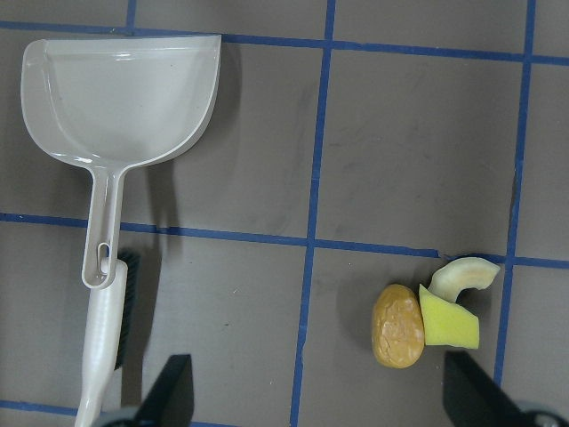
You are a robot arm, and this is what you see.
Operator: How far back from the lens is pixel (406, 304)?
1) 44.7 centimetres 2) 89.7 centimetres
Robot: 1) 44.7 centimetres
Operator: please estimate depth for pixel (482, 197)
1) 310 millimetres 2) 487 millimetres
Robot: 2) 487 millimetres
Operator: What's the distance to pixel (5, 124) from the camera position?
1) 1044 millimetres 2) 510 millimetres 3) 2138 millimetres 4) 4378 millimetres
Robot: 2) 510 millimetres
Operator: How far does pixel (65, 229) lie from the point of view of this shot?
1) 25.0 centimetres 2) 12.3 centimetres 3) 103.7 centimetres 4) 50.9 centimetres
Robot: 4) 50.9 centimetres
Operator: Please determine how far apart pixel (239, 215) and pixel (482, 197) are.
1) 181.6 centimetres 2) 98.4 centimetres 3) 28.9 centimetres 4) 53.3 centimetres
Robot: 3) 28.9 centimetres
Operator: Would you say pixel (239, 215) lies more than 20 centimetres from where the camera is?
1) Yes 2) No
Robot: 1) Yes
